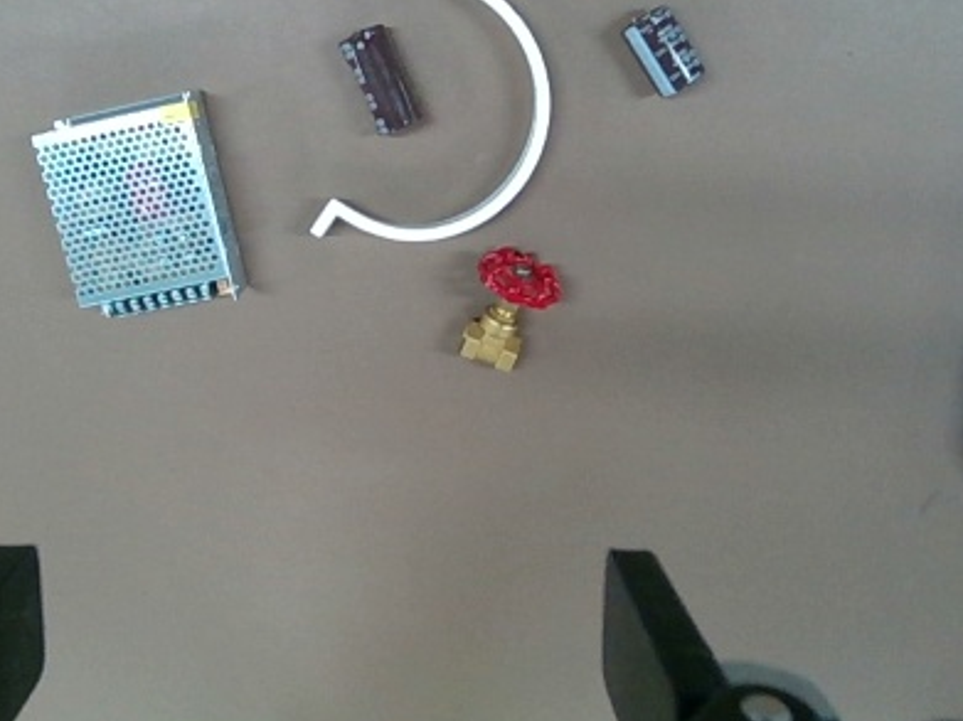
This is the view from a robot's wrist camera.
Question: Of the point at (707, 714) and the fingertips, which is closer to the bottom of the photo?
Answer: the point at (707, 714)

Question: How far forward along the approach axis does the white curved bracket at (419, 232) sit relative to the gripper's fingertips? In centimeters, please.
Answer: 42.4 centimeters

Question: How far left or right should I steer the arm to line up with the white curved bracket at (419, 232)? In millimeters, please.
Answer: right by 33 millimeters

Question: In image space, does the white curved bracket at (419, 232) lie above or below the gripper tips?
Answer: above

